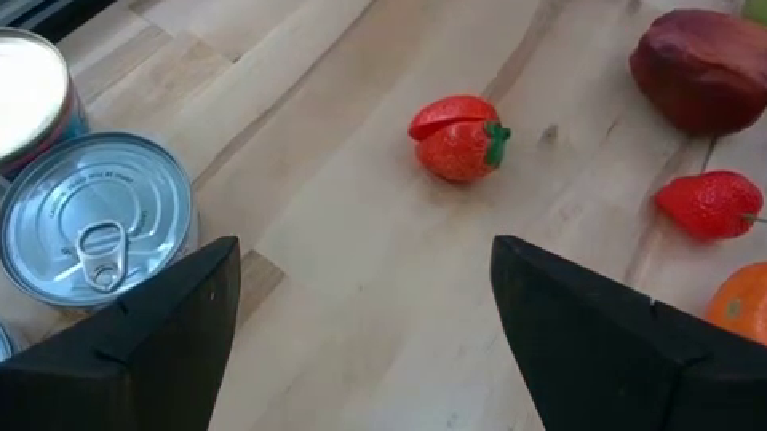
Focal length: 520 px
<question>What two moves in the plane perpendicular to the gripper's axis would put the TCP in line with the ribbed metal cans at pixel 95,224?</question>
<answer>11.2 centimeters left, 4.8 centimeters down</answer>
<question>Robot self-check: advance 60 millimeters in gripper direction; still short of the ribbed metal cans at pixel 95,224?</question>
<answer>yes</answer>
